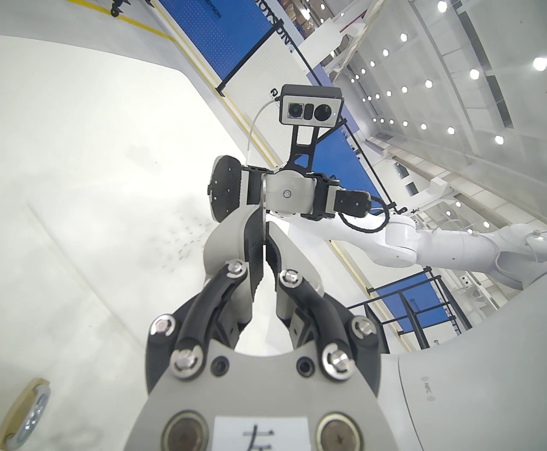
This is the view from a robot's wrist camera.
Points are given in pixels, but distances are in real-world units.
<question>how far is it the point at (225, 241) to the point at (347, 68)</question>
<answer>Roughly 321.4 inches.</answer>
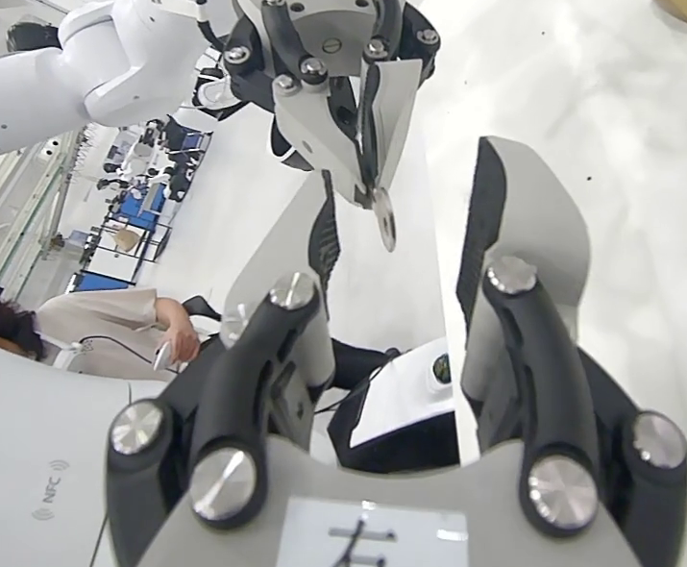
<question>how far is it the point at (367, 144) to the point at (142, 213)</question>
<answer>Roughly 208.6 inches.</answer>
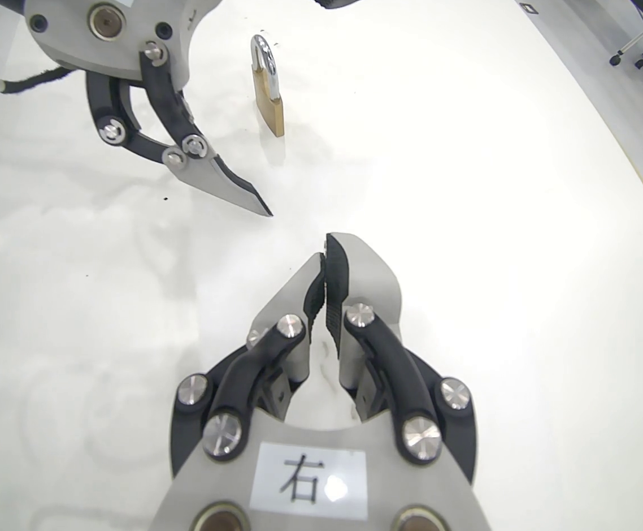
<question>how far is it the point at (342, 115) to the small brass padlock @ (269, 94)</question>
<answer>Roughly 2.8 inches.</answer>
